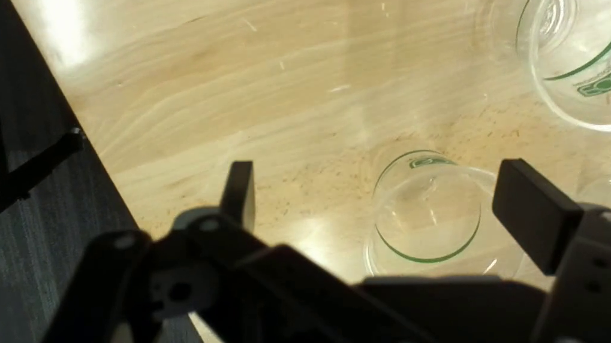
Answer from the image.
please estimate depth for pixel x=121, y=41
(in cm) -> Roughly 30.7cm.
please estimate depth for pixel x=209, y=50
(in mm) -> The depth is 309mm.
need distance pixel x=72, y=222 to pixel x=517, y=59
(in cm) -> Around 143.9cm.
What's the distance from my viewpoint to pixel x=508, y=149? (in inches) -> Depth: 13.2in.
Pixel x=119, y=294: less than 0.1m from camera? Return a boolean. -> True
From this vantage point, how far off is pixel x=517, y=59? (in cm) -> Maybe 31.0cm.
